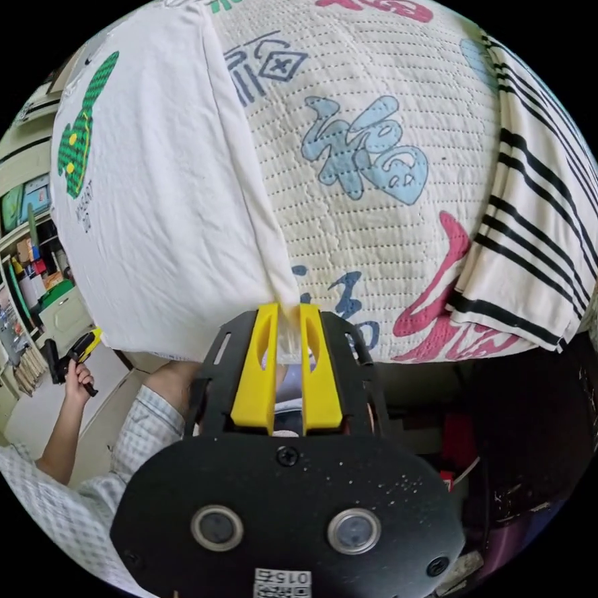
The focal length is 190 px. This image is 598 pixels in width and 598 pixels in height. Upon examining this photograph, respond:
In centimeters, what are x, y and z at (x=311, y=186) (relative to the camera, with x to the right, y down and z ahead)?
(1.0, -9.3, 14.3)

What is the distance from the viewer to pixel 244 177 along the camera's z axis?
0.15 meters

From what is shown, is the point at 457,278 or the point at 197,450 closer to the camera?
the point at 197,450

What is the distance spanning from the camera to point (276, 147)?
13.3 centimetres

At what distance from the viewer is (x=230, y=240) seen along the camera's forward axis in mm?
177

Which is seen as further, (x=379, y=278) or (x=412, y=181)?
(x=379, y=278)

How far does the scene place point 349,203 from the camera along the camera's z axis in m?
0.14

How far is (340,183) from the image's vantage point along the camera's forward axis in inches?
5.25

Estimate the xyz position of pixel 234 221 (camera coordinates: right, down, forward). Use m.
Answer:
(-0.062, -0.075, 0.169)

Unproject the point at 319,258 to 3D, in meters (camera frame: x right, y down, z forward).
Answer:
(0.019, -0.037, 0.173)

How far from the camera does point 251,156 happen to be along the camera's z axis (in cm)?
13.8

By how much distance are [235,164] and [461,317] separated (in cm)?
25.8

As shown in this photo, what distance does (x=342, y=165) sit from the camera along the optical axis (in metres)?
0.12

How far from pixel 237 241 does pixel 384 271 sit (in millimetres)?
141

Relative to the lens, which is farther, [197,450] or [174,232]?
[174,232]

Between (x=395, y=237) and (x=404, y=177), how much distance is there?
50mm

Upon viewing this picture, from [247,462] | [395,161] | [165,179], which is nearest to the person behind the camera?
[247,462]

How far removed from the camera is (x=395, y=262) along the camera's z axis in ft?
0.50

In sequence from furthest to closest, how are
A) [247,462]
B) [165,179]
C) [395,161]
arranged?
[165,179], [395,161], [247,462]

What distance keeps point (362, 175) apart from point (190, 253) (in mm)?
185

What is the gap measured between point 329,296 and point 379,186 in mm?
109

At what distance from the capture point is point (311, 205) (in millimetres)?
151

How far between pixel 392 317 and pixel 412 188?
122 mm
